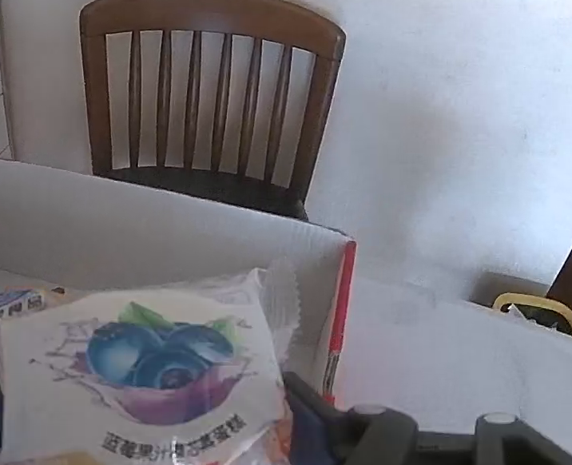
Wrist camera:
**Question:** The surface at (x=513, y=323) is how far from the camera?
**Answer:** Roughly 49.8 centimeters.

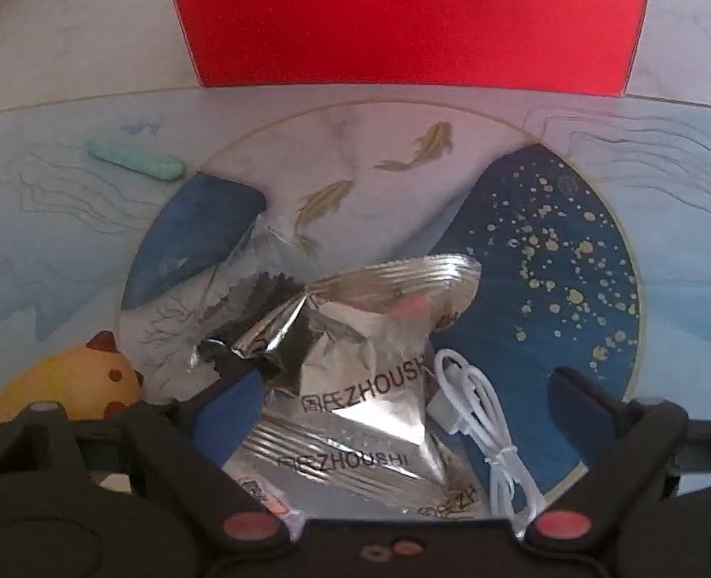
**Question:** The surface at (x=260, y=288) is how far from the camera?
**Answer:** Roughly 18.5 centimeters.

